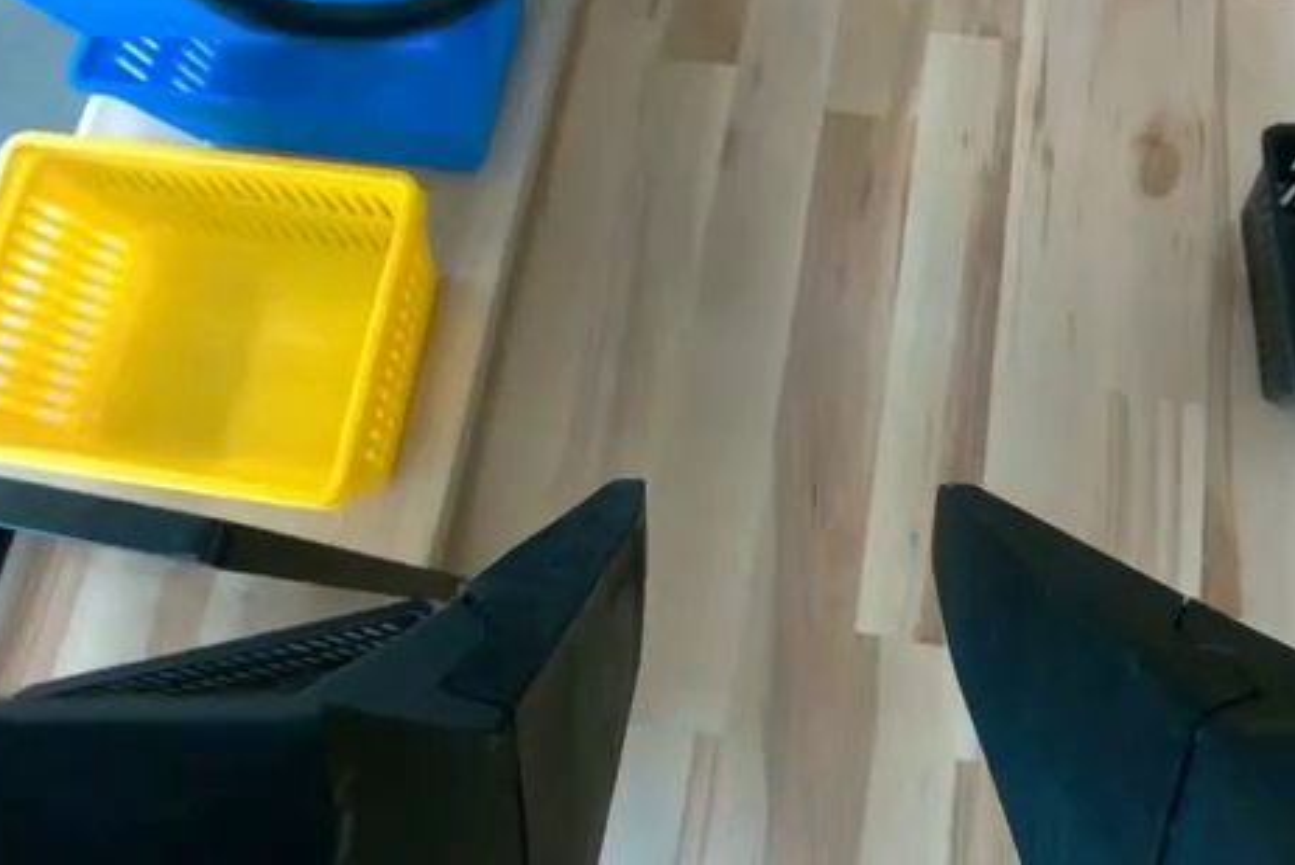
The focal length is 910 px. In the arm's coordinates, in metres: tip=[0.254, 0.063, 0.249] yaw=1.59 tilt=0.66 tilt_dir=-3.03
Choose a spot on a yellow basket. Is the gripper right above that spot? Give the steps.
Yellow basket: pixel (177, 317)
Going straight down, the gripper lands at: (800, 622)
Offset right in the image ≈ -0.253 m
Offset up in the image ≈ 0.118 m
Image right, in the arm's axes = (cos(yaw), sin(yaw)) = (cos(1.59), sin(1.59)) = (-0.019, 1.000)
Image up, in the arm's axes = (-sin(yaw), cos(yaw)) = (-1.000, -0.019)
Move = offset right * image right + offset up * image up = -0.253 * (-0.019, 1.000) + 0.118 * (-1.000, -0.019) = (-0.113, -0.255) m
Goal = tip + move = (0.254, 0.063) + (-0.113, -0.255) = (0.141, -0.192) m
Length of the move = sqrt((-0.113)^2 + (-0.255)^2) = 0.279 m
Lined up (within 0.02 m)? 0.279 >= 0.02, so no
